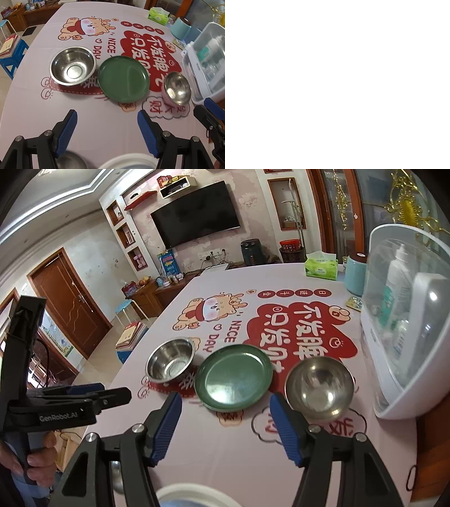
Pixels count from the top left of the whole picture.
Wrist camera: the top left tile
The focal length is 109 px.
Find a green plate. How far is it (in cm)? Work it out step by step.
Pixel: (123, 81)
Opposite edges: (97, 78), (150, 81)
Span in pixels = sqrt((150 - 97)**2 + (81 - 78)**2) = 53 px
Actual span ~ 17.8 cm
Depth = focal length * actual span / span in pixels = 109 * 17.8 / 53 = 36.6 cm
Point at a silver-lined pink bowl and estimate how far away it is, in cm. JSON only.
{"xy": [176, 89], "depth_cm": 32.9}
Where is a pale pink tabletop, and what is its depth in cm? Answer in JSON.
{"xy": [36, 105], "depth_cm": 30.5}
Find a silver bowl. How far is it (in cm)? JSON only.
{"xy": [73, 68], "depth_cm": 37.7}
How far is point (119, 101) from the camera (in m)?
0.32
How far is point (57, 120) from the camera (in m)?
0.29
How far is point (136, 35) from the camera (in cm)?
49.4
